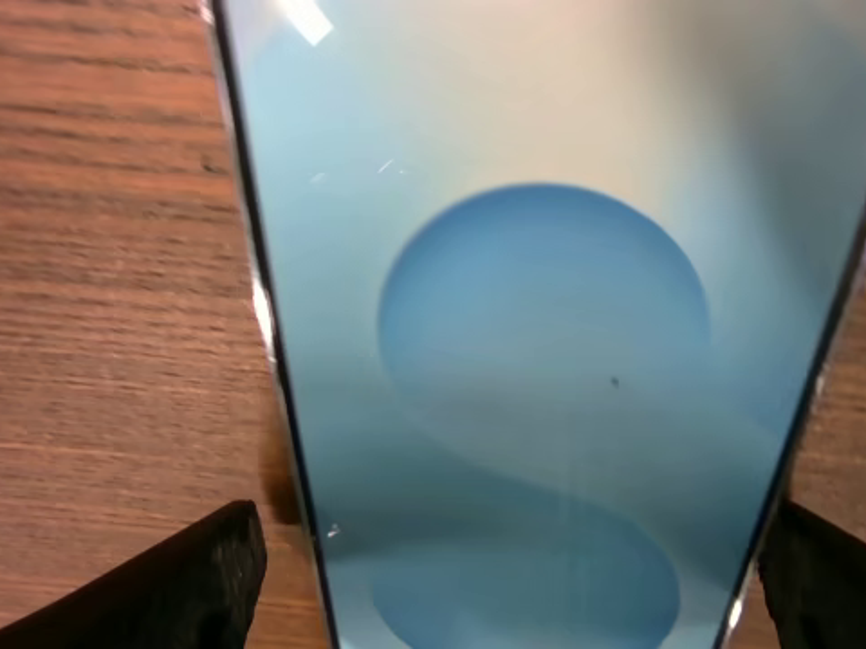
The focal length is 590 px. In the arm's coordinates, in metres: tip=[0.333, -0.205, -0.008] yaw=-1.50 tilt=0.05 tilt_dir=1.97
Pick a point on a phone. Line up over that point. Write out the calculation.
Phone: pixel (567, 186)
Going straight down, the gripper lands at: (512, 530)
Gap right in the picture ≈ 0.007 m
Gap up in the picture ≈ 0.058 m
Picture right, in the arm's axes = (cos(yaw), sin(yaw)) = (cos(-1.50), sin(-1.50)) = (0.071, -0.997)
Picture up, in the arm's axes = (-sin(yaw), cos(yaw)) = (0.997, 0.071)
Move = gap right × picture right + gap up × picture up = 0.007 × (0.071, -0.997) + 0.058 × (0.997, 0.071) = (0.058, -0.003) m
Target = tip + move = (0.333, -0.205) + (0.058, -0.003) = (0.391, -0.208) m
Distance to move = √(0.058² + (-0.003)²) = 0.058 m
Lined up to begin with (within 0.02 m)? 0.058 ≥ 0.02, so no
